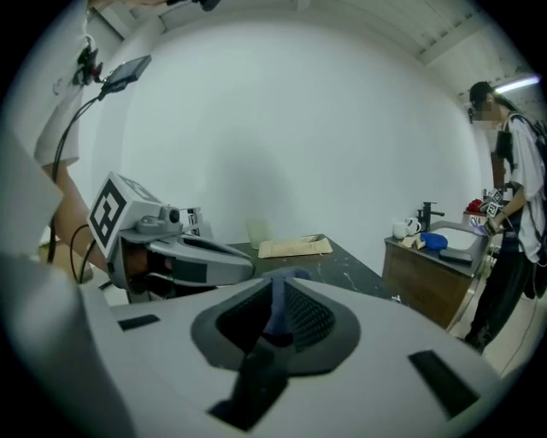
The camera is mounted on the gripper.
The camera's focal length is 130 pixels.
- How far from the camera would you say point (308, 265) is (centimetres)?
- approximately 30.1cm
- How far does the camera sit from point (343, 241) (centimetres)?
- approximately 57.7cm
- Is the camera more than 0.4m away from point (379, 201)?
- yes
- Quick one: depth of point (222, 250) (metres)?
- approximately 0.156m
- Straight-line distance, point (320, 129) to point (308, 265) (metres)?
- approximately 0.564m
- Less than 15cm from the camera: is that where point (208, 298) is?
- yes
